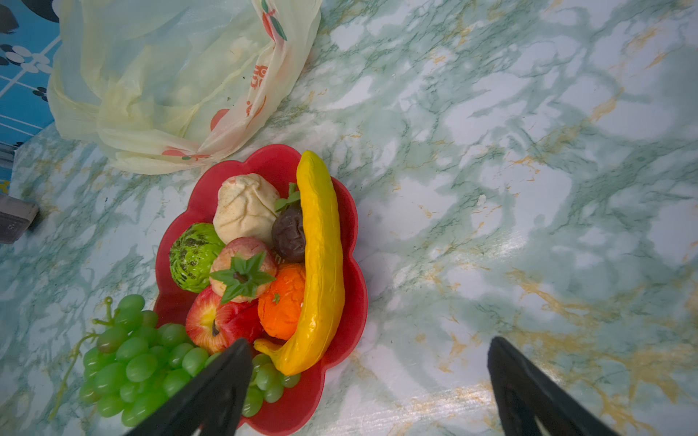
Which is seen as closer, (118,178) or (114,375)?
(114,375)

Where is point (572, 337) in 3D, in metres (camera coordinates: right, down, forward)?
(0.159, 0.093, 0.191)

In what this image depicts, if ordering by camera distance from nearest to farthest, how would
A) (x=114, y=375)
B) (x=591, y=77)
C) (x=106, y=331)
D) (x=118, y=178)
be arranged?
(x=114, y=375), (x=106, y=331), (x=591, y=77), (x=118, y=178)

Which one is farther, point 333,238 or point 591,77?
point 591,77

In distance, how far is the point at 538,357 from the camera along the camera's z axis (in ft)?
0.640

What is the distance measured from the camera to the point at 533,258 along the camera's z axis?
209 millimetres

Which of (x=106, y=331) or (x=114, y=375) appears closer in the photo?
(x=114, y=375)

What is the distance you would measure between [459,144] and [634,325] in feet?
0.626

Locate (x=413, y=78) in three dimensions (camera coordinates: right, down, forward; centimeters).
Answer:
(5.1, -14.4, 28.0)

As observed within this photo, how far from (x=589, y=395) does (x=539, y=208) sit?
0.136 metres

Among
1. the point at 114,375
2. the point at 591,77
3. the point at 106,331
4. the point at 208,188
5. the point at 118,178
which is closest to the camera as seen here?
the point at 114,375

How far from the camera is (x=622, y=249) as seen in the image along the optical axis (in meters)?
0.192

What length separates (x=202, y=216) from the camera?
0.285 m

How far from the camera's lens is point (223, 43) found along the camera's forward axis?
398 mm

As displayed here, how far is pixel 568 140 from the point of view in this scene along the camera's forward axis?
0.219 metres

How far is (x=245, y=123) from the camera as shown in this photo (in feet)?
0.958

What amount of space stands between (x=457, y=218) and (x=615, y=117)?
15.5 cm

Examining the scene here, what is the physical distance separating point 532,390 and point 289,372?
0.185 metres

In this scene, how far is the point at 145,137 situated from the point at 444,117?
35.2cm

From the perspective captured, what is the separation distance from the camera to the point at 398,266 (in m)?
0.242

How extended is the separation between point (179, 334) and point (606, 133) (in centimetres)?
41.2

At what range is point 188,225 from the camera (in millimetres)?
283

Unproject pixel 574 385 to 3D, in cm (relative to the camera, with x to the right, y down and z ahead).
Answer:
(15.6, 12.5, 18.5)
